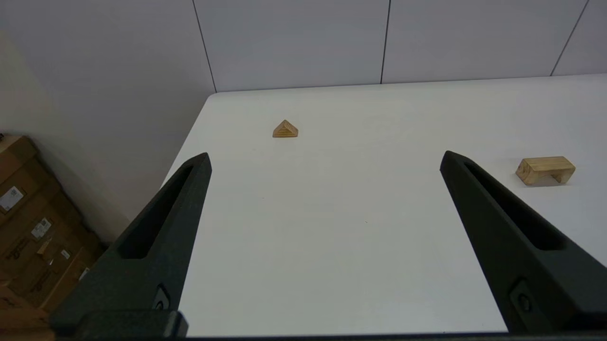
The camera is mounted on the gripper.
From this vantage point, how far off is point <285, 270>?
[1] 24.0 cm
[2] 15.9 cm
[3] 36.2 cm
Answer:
3
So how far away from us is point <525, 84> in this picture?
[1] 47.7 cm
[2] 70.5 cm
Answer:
2
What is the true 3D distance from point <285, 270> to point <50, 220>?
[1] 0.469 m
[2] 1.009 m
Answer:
2
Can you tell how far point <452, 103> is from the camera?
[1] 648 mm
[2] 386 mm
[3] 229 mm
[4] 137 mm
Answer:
1
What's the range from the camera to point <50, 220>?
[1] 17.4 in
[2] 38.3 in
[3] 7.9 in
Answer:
2
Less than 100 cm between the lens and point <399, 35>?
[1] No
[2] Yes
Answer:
2
